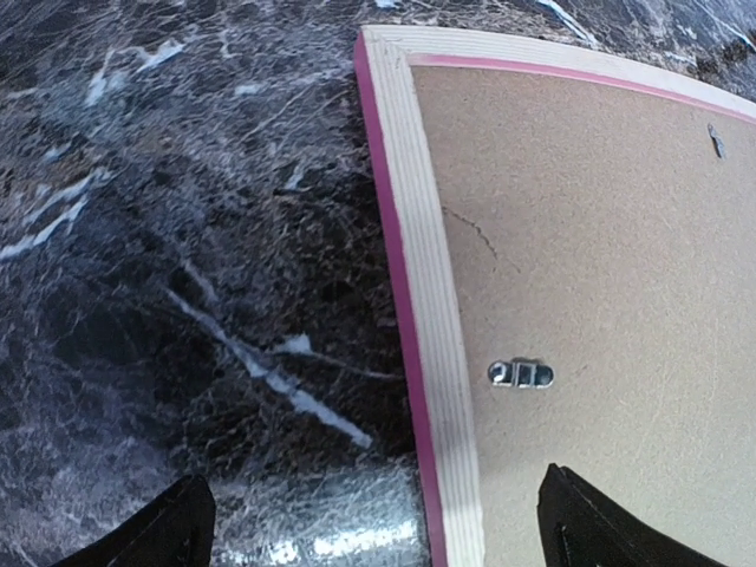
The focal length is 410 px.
Input: Before grasping the backing board at column 591, row 260, what lateral and vertical alignment move is needed? (Unit: centimetres)
Output: Go 8.6 cm to the right and 3.7 cm up.
Input: Robot, how far forward along the tool axis is the backing board at column 591, row 260 from your fingertips? (Unit: centimetres)
Output: It's 7.4 cm.
